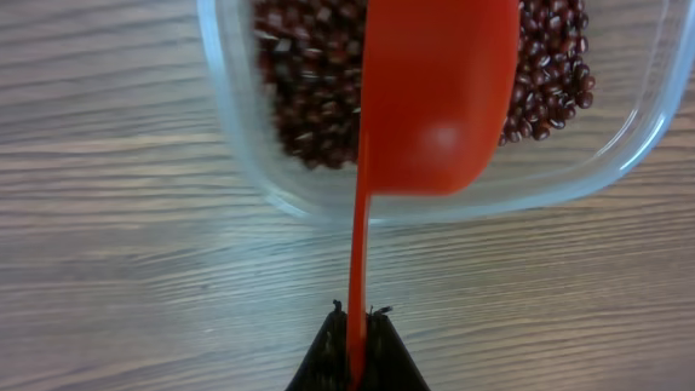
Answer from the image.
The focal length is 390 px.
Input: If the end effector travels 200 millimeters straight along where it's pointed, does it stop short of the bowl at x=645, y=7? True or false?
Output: false
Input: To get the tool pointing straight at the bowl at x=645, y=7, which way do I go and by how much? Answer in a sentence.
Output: To point right at the bowl at x=645, y=7, I need to shift 138 millimeters right and 73 millimeters up.
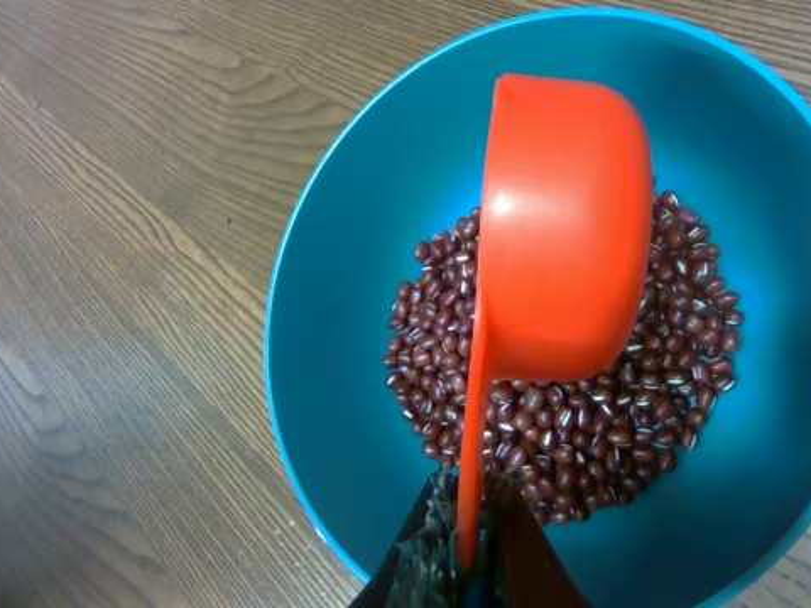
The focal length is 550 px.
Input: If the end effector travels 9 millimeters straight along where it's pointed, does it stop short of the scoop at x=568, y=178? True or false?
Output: true
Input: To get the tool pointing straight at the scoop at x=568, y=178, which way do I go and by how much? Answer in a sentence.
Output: To point right at the scoop at x=568, y=178, I need to shift 14 millimeters right and 52 millimeters up.
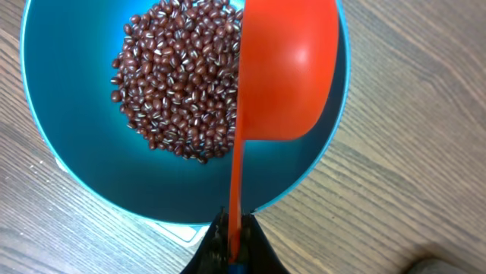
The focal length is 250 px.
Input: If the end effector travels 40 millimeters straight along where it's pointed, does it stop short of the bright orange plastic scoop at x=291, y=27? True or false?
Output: false
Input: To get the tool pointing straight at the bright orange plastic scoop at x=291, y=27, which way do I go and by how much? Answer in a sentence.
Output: To point right at the bright orange plastic scoop at x=291, y=27, I need to shift 18 millimeters right and 70 millimeters up.
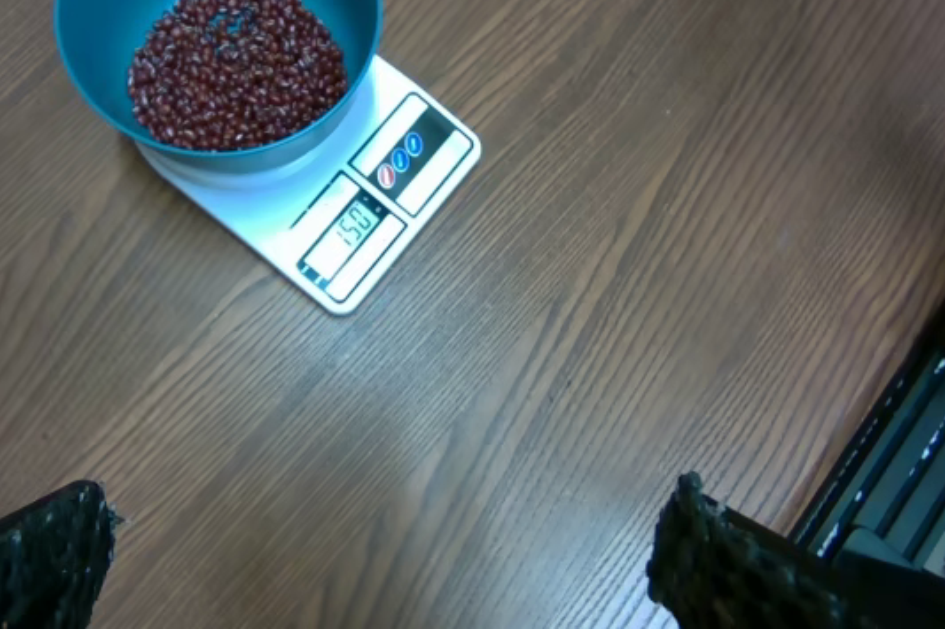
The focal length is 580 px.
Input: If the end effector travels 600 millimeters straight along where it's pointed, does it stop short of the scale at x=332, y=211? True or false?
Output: false
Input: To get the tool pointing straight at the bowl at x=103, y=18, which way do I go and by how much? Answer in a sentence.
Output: To point right at the bowl at x=103, y=18, I need to shift 161 millimeters left and 79 millimeters up.
